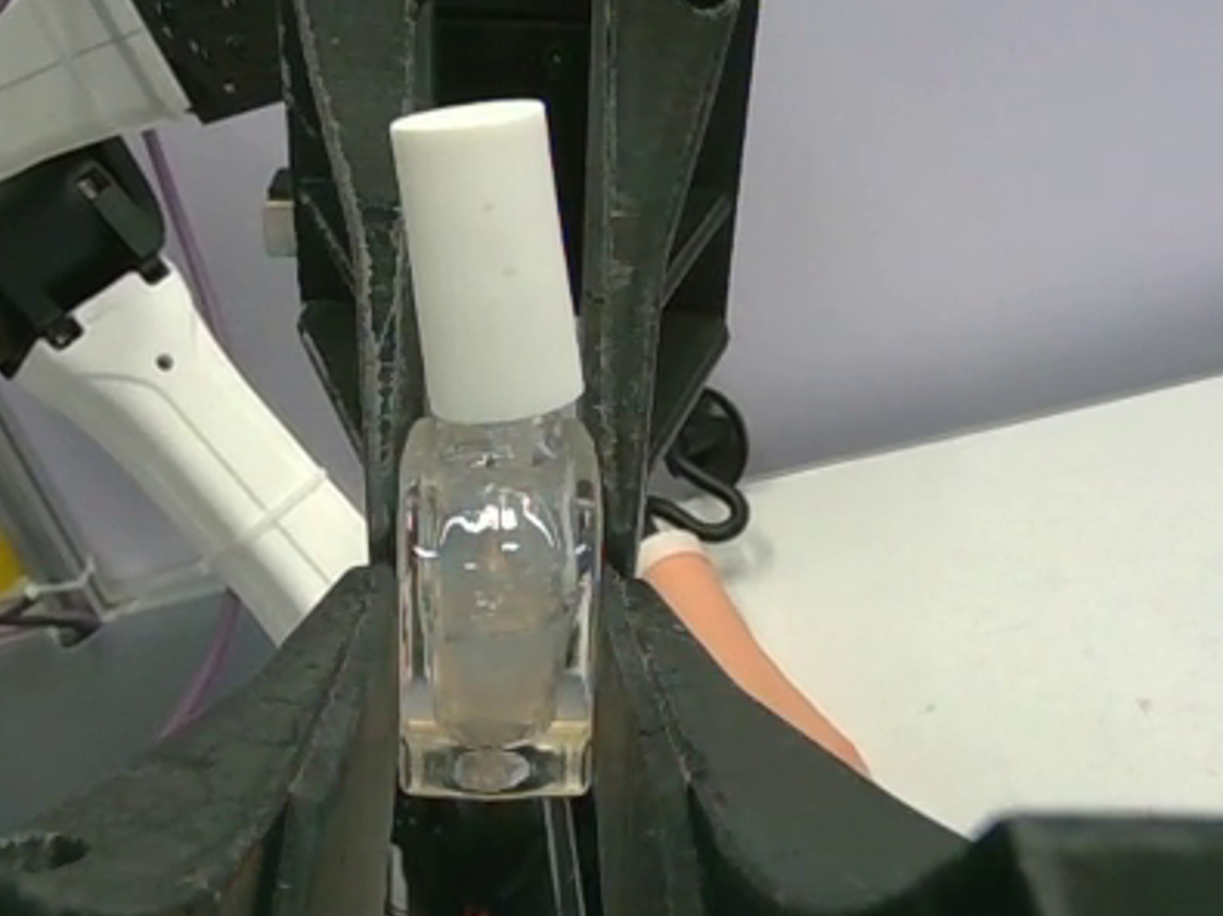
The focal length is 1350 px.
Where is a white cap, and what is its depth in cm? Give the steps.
Location: (472, 150)
Edge pixels: (466, 105), (509, 417)
Size in pixels = √((509 - 466)² + (417 - 105)²) = 315 px
Actual size ≈ 3.0 cm
Depth = focal length × actual size / size in pixels = 1350 × 3.0 / 315 = 12.9 cm
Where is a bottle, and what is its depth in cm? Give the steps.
Location: (500, 518)
Edge pixels: (492, 103), (502, 796)
Size in pixels = √((502 - 492)² + (796 - 103)²) = 693 px
Actual size ≈ 7.0 cm
Depth = focal length × actual size / size in pixels = 1350 × 7.0 / 693 = 13.6 cm
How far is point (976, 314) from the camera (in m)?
0.833
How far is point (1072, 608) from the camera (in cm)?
69.2
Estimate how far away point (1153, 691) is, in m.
0.641
